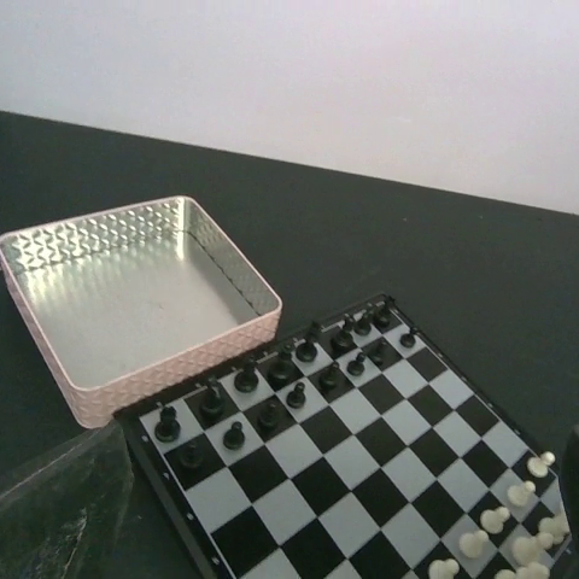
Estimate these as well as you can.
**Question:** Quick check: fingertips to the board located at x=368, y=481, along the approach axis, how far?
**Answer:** 18.2 centimeters forward.

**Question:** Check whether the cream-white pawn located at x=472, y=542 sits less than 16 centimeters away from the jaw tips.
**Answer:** no

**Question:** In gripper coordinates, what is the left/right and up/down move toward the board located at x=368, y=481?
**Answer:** Go 1.4 centimeters to the right and 20.4 centimeters down.

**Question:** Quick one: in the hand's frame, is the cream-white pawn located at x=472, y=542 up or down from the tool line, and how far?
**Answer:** It's 22.9 centimeters down.

